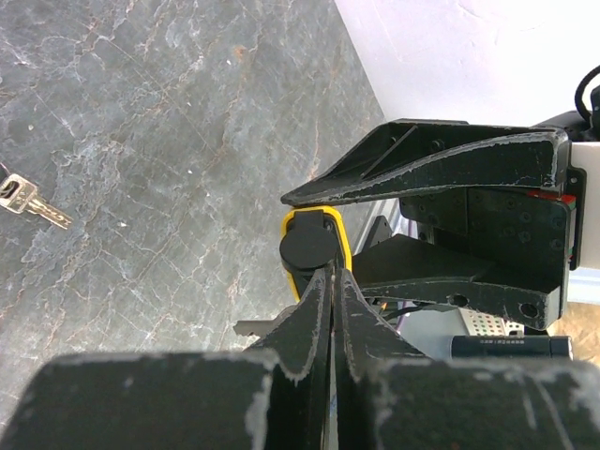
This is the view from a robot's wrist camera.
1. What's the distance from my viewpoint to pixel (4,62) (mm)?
Approximately 242 mm
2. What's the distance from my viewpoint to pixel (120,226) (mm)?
Approximately 281 mm
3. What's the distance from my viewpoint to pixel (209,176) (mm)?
Approximately 348 mm
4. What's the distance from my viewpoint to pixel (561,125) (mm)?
Approximately 226 mm
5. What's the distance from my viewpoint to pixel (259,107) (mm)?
Approximately 411 mm
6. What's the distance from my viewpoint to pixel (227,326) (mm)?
Approximately 341 mm
